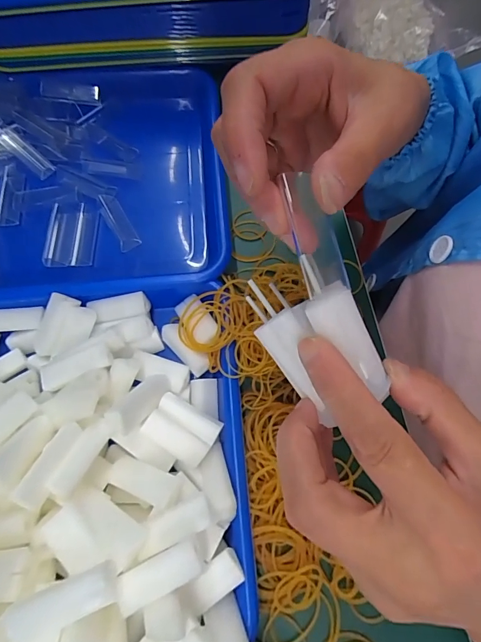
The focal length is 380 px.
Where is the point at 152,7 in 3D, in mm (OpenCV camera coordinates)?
(-81, -288, 316)

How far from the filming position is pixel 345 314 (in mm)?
156

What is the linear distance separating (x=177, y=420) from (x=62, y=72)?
1.191ft

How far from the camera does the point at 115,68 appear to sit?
1.206ft

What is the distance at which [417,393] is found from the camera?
0.163m

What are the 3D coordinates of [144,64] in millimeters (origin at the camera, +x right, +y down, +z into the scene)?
(-99, -268, 367)

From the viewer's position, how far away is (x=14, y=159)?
1.150 feet

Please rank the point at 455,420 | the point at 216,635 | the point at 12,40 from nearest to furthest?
the point at 455,420 → the point at 216,635 → the point at 12,40

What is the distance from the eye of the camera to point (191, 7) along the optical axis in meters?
0.317

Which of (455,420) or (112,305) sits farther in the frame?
(112,305)

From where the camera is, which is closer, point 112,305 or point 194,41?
point 112,305

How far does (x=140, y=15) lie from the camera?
32.4 cm

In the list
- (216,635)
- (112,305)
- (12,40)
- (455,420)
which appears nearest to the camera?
(455,420)

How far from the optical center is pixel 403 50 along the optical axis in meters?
1.294

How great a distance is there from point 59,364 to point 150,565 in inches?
5.29

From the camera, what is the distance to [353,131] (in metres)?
0.147

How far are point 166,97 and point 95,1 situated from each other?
3.90 inches

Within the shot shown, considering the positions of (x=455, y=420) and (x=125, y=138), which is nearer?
(x=455, y=420)

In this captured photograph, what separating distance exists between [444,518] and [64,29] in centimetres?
45.4

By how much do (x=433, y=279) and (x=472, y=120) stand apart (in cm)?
12.1

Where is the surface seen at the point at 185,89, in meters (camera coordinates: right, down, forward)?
(-0.059, -0.251, 0.382)

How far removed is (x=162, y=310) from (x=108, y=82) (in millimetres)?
251

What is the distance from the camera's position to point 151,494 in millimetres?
247
